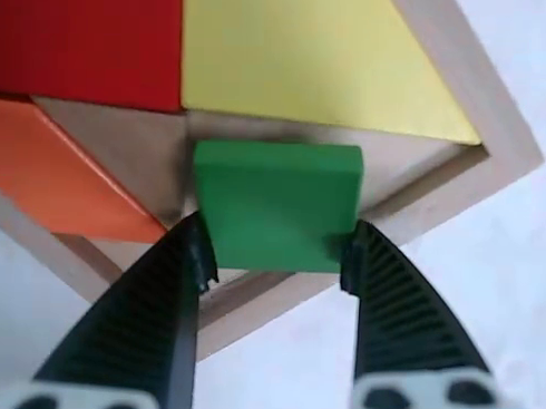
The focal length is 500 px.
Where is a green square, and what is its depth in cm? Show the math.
Pixel: (276, 203)
Opposite edges: (199, 203), (357, 210)
Apparent size = sqrt((357 - 199)^2 + (210 - 203)^2) = 158 px
Physical size: about 3.8 cm
Depth = focal length * physical size / apparent size = 500 * 3.8 / 158 = 12.0 cm
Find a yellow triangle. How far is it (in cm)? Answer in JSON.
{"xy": [293, 20], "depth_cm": 11.2}
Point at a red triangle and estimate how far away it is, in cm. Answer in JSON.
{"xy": [71, 9], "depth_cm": 11.0}
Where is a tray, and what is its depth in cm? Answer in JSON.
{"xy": [468, 76], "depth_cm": 11.6}
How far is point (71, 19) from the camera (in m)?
0.111
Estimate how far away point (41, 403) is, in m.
0.074
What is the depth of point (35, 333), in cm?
16.5
